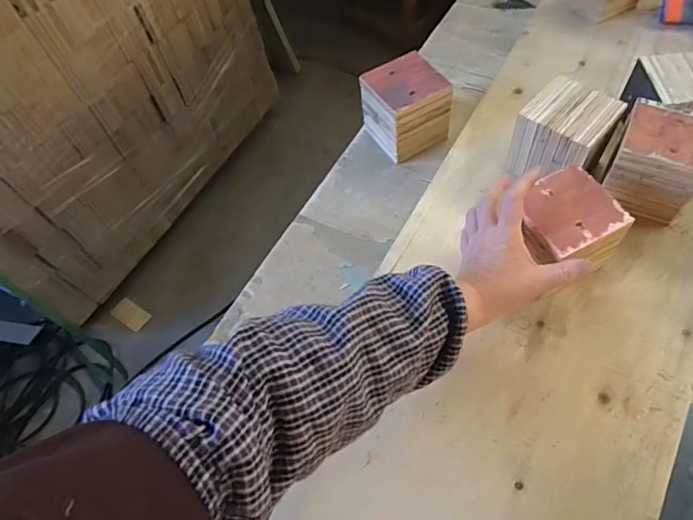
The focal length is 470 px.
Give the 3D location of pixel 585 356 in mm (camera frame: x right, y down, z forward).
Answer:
(253, 102, 472)

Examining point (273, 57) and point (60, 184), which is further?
point (273, 57)

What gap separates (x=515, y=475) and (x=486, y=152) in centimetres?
41.8

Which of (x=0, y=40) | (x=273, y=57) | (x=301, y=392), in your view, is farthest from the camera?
(x=273, y=57)

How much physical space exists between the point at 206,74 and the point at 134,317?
676 mm

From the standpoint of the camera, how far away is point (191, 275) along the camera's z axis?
4.544 ft

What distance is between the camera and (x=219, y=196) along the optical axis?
4.960 ft

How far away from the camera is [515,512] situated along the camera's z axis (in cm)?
40.4

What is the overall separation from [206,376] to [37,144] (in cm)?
88.8

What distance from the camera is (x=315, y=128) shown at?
1.78 metres

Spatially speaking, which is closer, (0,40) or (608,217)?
(608,217)

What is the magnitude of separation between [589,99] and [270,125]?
1365 millimetres

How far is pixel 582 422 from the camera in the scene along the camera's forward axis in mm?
437

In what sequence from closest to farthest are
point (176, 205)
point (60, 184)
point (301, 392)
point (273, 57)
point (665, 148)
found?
point (301, 392), point (665, 148), point (60, 184), point (176, 205), point (273, 57)

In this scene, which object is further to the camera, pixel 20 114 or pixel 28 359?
pixel 28 359

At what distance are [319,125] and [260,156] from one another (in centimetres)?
26.7

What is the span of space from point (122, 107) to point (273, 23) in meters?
0.77

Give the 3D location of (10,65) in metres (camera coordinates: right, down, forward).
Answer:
(-0.578, -0.333, 0.880)

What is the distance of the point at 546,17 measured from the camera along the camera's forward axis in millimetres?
811

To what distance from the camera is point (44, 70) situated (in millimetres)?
937

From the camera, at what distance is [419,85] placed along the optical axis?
0.63 metres

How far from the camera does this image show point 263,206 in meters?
1.55

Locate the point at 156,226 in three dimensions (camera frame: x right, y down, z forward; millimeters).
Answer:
(-521, -90, 1344)
